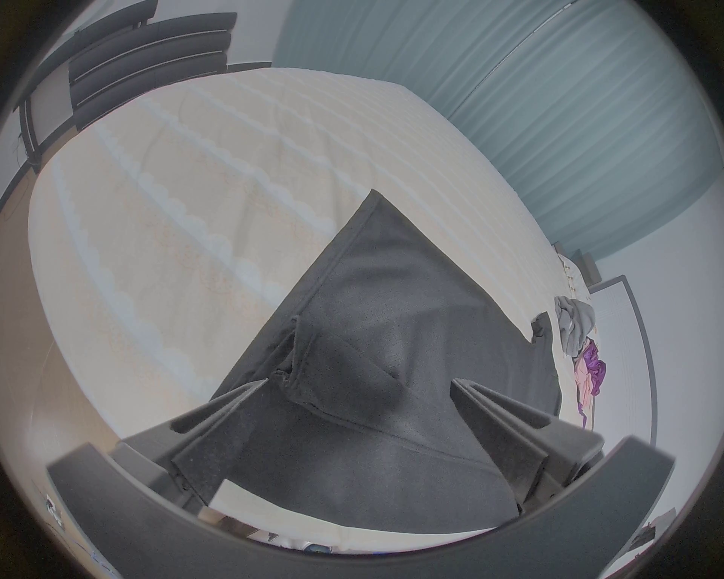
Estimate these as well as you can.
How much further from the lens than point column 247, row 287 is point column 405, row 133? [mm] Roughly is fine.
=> 243 millimeters.
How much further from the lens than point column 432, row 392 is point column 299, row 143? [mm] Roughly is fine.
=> 43 millimeters.
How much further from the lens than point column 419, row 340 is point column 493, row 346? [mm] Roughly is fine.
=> 56 millimeters.
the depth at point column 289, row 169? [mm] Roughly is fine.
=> 177 millimeters.
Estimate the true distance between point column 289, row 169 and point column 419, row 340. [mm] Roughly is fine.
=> 214 millimeters.
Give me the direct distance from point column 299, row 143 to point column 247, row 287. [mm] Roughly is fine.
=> 194 millimeters.
